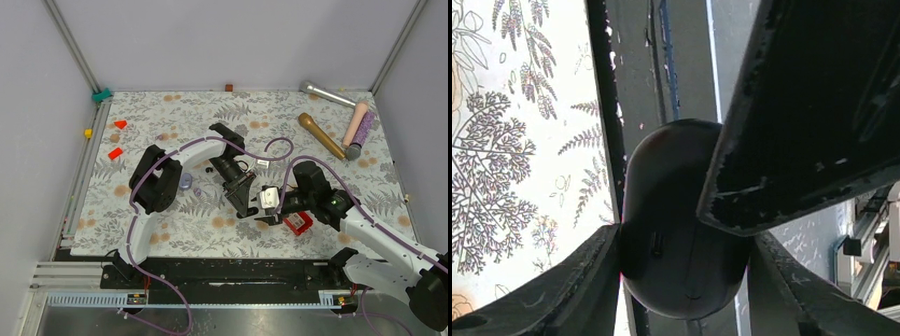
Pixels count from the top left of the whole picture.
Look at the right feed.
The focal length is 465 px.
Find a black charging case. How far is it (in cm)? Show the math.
Position in the image: (673, 273)
Edge pixels: (678, 319), (698, 120)
Span in the image = √((698 - 678)² + (319 - 120)²) = 200 px
True span ≈ 5.9 cm
Distance from the camera = focal length · true span / span in the image = 465 · 5.9 / 200 = 13.7 cm
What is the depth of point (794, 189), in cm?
9.3
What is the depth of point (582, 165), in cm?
27.2
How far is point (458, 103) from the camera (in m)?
0.21
